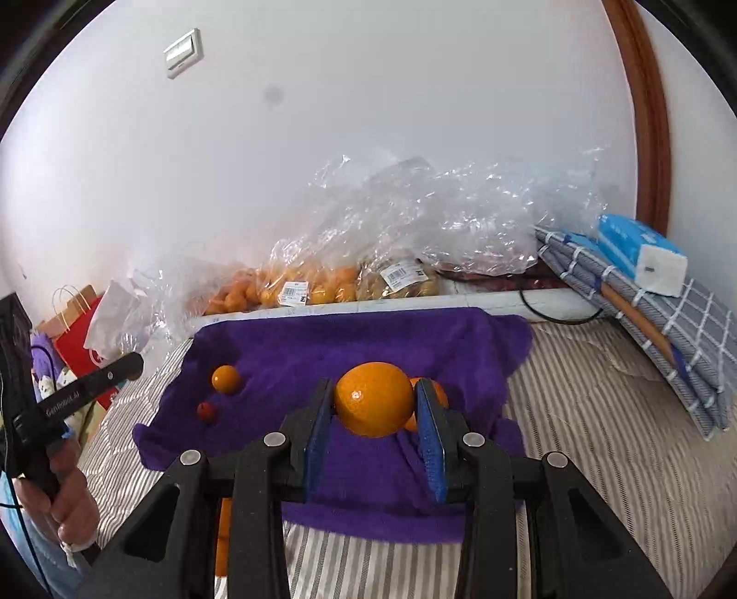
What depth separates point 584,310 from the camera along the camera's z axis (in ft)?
0.82

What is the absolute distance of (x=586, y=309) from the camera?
25.0cm

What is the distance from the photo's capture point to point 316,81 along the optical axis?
31.6 cm

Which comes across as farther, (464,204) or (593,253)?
(464,204)

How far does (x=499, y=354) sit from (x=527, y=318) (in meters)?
0.08

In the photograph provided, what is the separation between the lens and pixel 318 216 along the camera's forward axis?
425mm

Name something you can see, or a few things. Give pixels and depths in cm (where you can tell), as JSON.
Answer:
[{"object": "large orange", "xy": [374, 399], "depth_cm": 10.3}, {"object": "small red fruit", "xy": [206, 411], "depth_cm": 24.8}, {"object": "purple towel", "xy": [286, 355], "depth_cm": 32.1}, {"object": "blue tissue pack", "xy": [640, 251]}]

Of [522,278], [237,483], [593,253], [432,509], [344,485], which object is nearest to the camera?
[237,483]

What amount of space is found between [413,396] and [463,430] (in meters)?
0.03

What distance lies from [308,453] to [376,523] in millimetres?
105

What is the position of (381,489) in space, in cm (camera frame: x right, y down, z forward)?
(0.6, 12.6, 17.5)

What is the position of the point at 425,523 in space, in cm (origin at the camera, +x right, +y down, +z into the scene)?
(2.9, 11.7, 12.5)

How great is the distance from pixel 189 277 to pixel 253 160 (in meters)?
0.22

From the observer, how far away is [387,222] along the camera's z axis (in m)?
0.39

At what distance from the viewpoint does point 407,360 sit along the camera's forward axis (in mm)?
271

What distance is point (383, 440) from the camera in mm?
208

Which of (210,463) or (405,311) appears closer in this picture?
(210,463)

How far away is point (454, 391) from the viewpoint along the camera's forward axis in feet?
0.76
